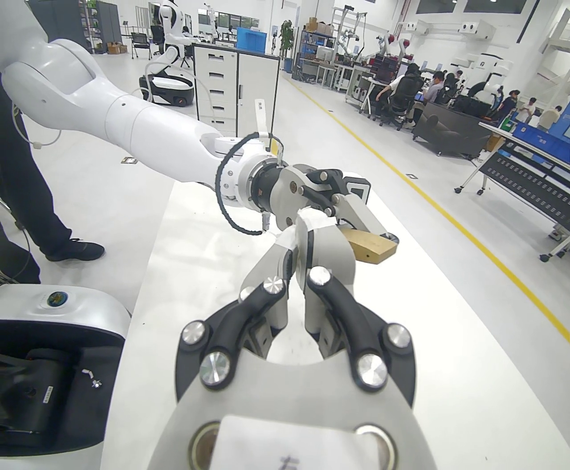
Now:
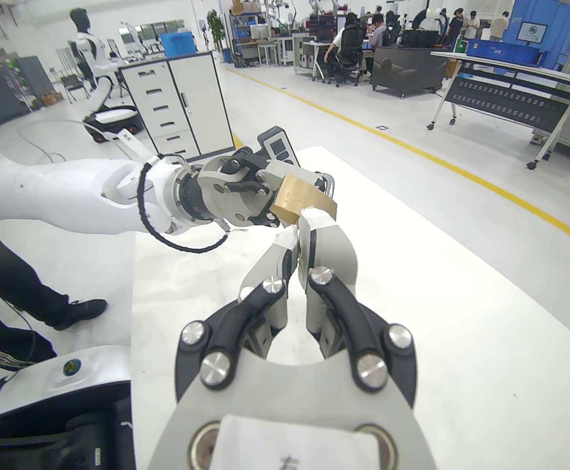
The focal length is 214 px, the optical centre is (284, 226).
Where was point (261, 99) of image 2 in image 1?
[307, 114]
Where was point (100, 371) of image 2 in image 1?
[83, 312]
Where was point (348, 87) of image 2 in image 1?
[390, 129]
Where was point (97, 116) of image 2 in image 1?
[154, 79]
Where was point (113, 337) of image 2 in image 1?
[98, 285]
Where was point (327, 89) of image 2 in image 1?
[370, 124]
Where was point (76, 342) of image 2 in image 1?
[62, 277]
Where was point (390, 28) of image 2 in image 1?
[446, 89]
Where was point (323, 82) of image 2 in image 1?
[369, 117]
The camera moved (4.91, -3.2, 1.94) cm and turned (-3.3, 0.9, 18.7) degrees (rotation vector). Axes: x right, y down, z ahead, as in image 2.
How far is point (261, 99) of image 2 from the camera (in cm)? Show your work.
Match in image 1: (307, 114)
Lens distortion: small
Corrected for the turn = (307, 114) rotated by (3.3, -0.9, -18.7) degrees = (264, 97)
Disparity in x = 264 - 261 = 3 px, too small to triangulate
Estimated depth ~ 404.2 cm
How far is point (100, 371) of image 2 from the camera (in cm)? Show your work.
Match in image 1: (83, 312)
Lens distortion: too large to triangulate
Estimated depth ~ 59.5 cm
